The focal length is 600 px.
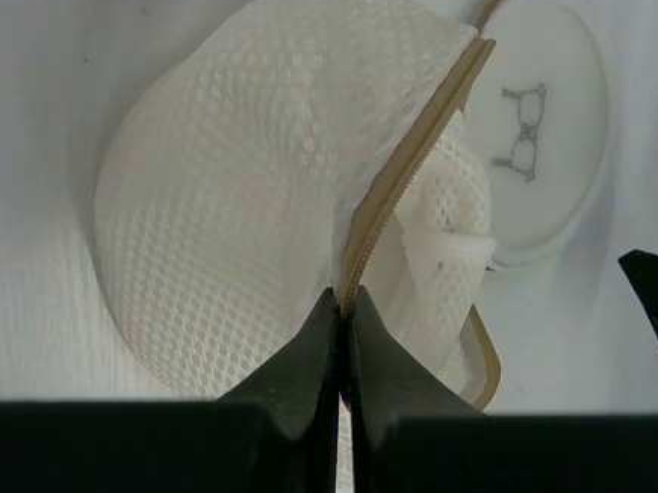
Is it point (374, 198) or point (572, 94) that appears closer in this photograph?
point (374, 198)

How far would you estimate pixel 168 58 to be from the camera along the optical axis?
0.686ft

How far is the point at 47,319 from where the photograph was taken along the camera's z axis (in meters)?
0.206

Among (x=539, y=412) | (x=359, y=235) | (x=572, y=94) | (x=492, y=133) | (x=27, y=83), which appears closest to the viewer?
(x=359, y=235)

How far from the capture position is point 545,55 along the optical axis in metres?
0.328

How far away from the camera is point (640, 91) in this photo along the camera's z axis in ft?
1.300

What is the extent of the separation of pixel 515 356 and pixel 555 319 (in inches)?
1.73

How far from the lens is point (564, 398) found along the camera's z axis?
424 millimetres

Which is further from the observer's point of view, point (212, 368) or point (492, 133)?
point (492, 133)

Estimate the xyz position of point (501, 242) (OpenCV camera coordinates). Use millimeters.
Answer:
(100, -2, 340)

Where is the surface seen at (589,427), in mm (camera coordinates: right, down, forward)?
(15, 10, 33)

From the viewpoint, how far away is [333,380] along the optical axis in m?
0.090

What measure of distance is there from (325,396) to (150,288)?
0.464 feet

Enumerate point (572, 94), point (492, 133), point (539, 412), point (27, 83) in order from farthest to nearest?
point (539, 412) → point (572, 94) → point (492, 133) → point (27, 83)

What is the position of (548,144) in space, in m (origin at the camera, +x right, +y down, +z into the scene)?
(0.131, -0.061, 0.347)

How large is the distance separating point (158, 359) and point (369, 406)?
0.527ft

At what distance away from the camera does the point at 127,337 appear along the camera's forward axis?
22.0 cm

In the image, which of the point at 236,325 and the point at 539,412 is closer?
the point at 236,325

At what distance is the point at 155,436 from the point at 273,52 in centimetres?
16.9

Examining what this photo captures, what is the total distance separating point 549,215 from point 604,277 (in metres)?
0.093

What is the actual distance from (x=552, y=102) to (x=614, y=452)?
1.125ft

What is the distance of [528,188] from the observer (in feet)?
1.133

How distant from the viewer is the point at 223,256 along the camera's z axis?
21.1cm
